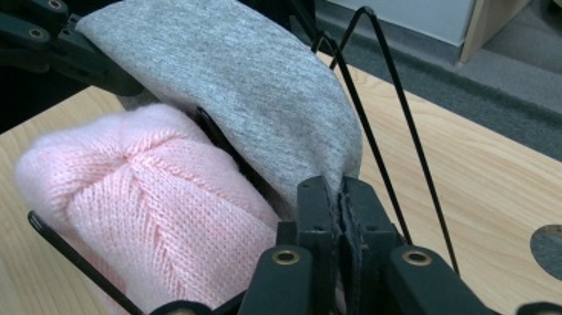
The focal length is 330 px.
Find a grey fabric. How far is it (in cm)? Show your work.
Position in the image: (296, 135)
Edges: (207, 111), (280, 29)
Apparent size = sqrt((280 - 207)^2 + (111 - 29)^2) = 110 px
Real size ≈ 4.0 cm
Depth = focal length * real size / apparent size = 330 * 4.0 / 110 = 12.0 cm
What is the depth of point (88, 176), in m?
0.081
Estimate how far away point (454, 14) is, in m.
1.196
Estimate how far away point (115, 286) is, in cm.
10.9
